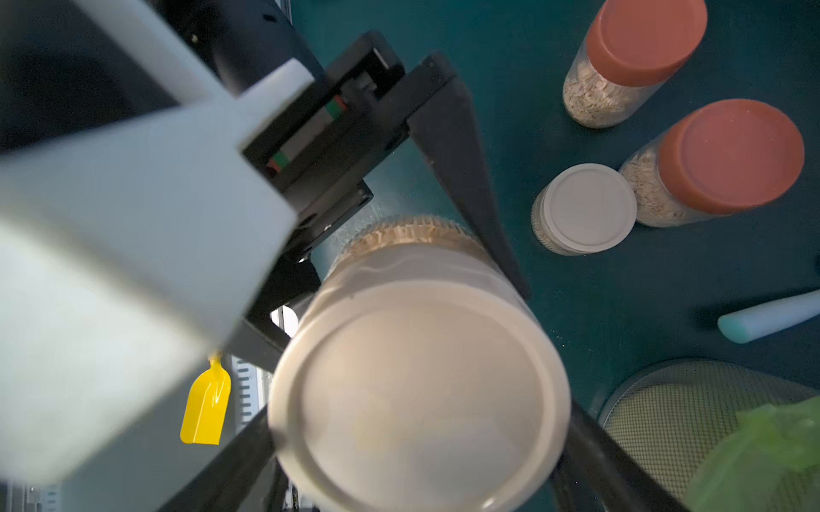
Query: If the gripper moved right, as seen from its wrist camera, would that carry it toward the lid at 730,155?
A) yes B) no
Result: A) yes
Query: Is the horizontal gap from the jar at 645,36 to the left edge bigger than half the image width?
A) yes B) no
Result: A) yes
